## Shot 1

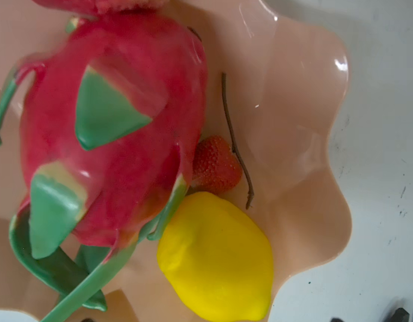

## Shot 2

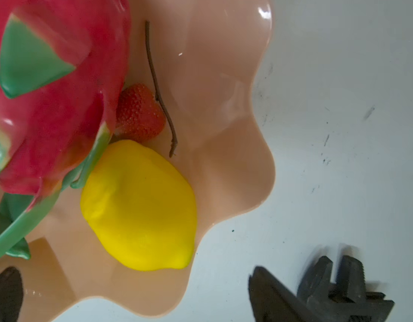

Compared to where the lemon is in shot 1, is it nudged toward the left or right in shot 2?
left
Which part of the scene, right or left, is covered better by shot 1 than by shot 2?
left
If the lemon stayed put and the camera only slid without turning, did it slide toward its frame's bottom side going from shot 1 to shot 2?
yes
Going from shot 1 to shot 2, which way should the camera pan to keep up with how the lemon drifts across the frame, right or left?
left
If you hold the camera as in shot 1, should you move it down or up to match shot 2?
down
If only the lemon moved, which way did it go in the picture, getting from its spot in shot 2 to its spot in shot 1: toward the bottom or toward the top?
toward the bottom
